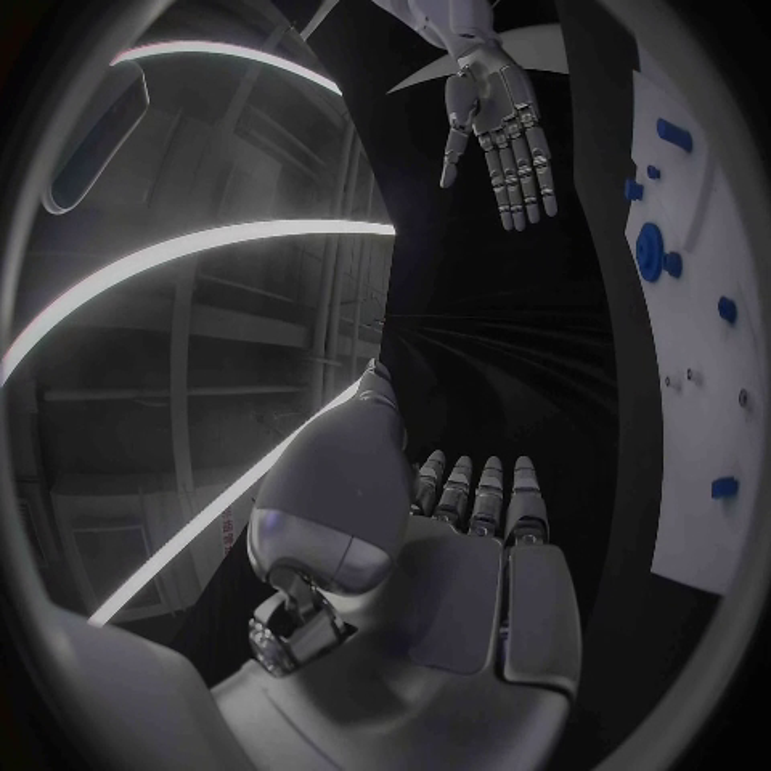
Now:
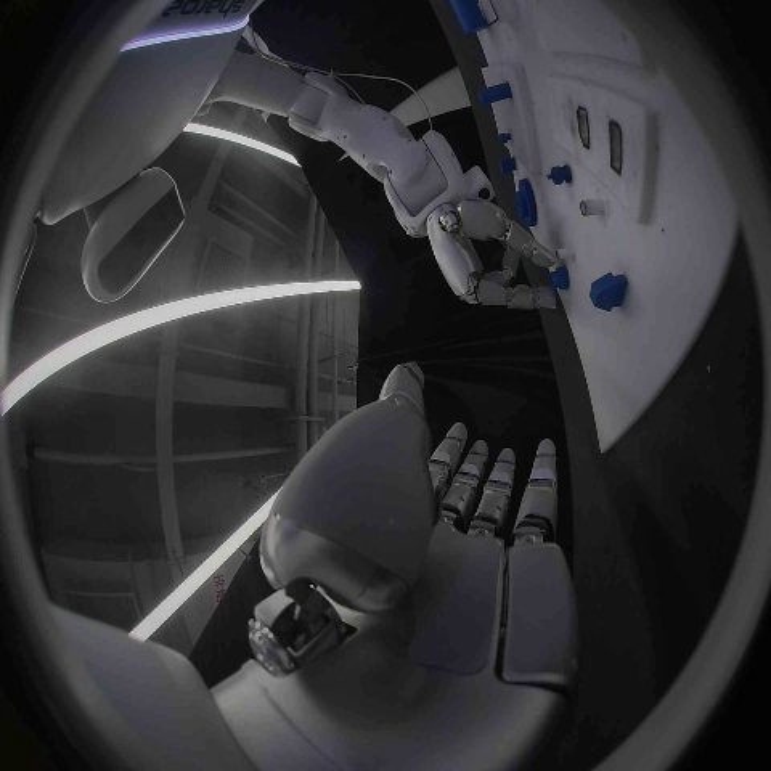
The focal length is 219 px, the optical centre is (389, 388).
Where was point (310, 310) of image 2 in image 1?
[337, 249]
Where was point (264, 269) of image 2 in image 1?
[291, 200]
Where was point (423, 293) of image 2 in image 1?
[465, 258]
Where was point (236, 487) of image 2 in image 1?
[248, 421]
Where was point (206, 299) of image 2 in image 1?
[227, 232]
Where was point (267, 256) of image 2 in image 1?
[295, 186]
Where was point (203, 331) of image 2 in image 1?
[222, 262]
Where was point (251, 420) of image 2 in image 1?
[267, 355]
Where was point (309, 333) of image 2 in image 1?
[334, 273]
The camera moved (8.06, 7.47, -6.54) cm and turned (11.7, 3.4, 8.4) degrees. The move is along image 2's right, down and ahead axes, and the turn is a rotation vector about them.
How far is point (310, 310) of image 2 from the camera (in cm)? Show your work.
Same point in image 1: (337, 249)
Lens distortion: too large to triangulate
Estimated depth ~ 237.4 cm
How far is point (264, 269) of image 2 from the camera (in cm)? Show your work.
Same point in image 1: (291, 200)
Lens distortion: too large to triangulate
Estimated depth ~ 234.0 cm
